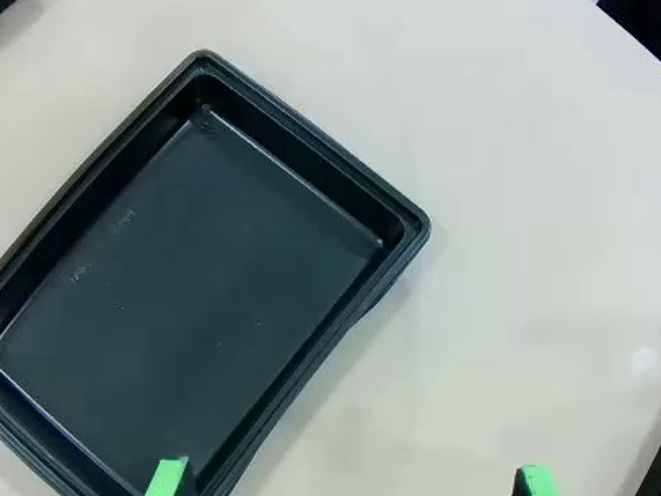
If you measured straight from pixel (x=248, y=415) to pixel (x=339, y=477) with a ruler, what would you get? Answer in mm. Roughly 50mm.
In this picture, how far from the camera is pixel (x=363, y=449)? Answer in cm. That's 25.2cm.
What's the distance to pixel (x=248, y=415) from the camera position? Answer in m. Around 0.247m.
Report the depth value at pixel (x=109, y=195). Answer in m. Pixel (x=109, y=195) sits about 0.259m away.
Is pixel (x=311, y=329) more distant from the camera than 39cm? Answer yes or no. No
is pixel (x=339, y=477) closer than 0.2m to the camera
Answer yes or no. No
